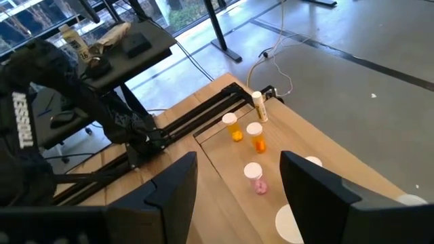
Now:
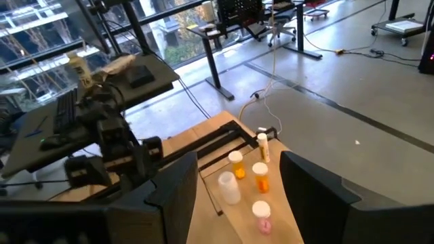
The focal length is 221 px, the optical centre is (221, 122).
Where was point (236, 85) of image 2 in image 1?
[243, 46]
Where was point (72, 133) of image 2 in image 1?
[76, 108]
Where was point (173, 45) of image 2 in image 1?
[176, 9]
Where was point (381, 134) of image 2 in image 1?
[400, 84]
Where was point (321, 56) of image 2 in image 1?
[335, 3]
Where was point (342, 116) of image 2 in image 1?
[358, 69]
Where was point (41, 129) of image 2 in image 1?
[50, 108]
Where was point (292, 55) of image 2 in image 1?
[303, 5]
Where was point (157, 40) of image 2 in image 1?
[160, 5]
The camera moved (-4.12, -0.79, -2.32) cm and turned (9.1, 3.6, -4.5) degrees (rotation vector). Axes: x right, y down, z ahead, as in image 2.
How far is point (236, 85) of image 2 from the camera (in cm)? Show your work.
Match in image 1: (243, 46)
Lens distortion: small
Corrected for the turn = (243, 46) rotated by (-9.1, -3.6, 4.5) degrees = (233, 85)
Parallax in x = 233 − 236 = -3 px, too small to triangulate
Depth ≈ 286.3 cm
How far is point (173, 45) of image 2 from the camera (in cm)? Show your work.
Match in image 1: (176, 9)
Lens distortion: small
Corrected for the turn = (176, 9) rotated by (-9.1, -3.6, 4.5) degrees = (172, 46)
Parallax in x = 172 − 173 = -1 px, too small to triangulate
Depth ≈ 370.8 cm
